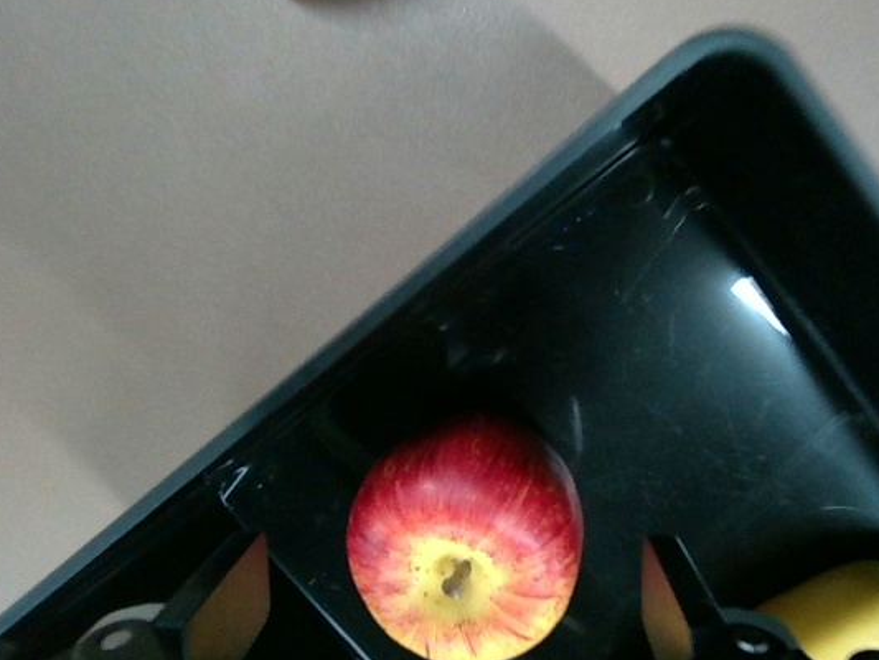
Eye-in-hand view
Prompt: Width across the apple at (465, 540), please.
Options: 18.4 cm | 11.3 cm | 7.0 cm
Response: 7.0 cm

Prompt: What's the z-distance of the apple at (465, 540) from the camera?
Options: 17.6 cm | 27.2 cm | 42.1 cm | 11.4 cm
Response: 17.6 cm

